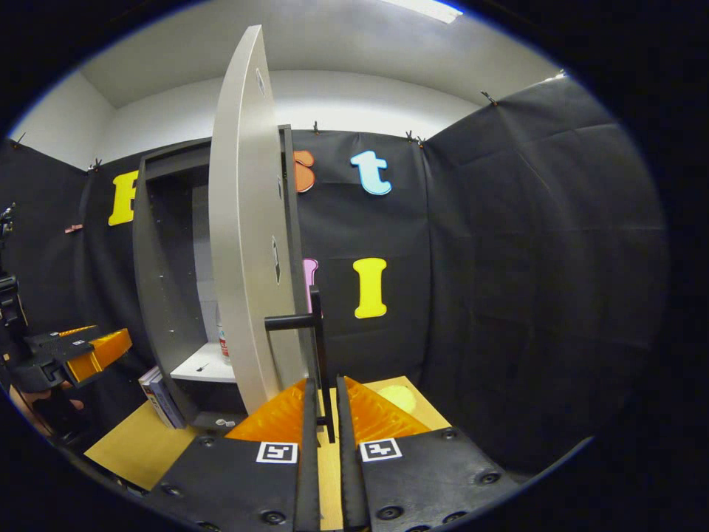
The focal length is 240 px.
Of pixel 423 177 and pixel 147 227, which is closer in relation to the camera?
pixel 147 227

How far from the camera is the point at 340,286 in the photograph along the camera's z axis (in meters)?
1.050

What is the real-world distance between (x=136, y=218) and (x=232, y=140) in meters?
0.353

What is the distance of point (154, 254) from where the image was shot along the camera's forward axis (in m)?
0.325

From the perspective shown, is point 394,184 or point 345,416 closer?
point 345,416

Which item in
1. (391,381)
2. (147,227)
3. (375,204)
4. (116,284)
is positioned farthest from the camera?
(375,204)

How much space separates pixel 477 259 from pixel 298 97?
1.366 m

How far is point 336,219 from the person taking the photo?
1038mm

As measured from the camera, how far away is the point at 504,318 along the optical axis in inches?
28.24

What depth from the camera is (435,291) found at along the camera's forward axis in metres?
1.124

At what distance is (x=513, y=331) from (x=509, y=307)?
9.6 centimetres

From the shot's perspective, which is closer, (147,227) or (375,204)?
(147,227)

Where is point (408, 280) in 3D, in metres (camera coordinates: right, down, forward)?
(0.266, 0.078, 1.132)

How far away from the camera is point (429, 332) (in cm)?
115.0

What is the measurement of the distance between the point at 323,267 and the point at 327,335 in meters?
0.359

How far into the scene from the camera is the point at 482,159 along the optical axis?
0.750 meters

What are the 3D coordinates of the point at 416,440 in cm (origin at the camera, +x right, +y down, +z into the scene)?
(2.5, 6.7, 5.9)

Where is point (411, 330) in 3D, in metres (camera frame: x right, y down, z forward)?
(0.298, 0.366, 1.138)

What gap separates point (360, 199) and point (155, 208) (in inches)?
34.61

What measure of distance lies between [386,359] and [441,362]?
282 mm

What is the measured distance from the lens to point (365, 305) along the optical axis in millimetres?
1082

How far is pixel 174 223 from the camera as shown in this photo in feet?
1.293

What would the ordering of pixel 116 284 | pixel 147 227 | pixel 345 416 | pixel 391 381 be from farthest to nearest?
pixel 391 381 → pixel 116 284 → pixel 147 227 → pixel 345 416
